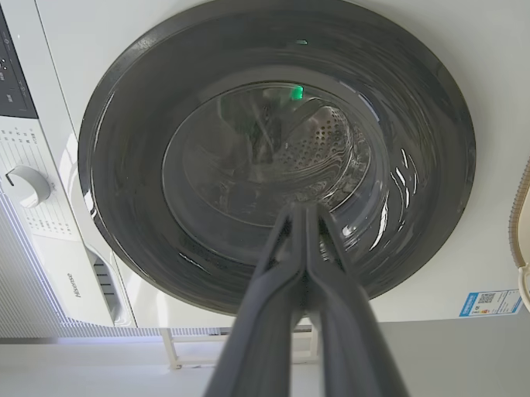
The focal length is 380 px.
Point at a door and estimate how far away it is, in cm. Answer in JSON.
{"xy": [278, 36], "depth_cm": 35.3}
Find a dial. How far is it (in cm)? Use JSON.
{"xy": [24, 185], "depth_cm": 44.8}
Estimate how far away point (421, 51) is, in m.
0.36
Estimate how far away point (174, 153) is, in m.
0.47
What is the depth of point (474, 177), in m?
0.49
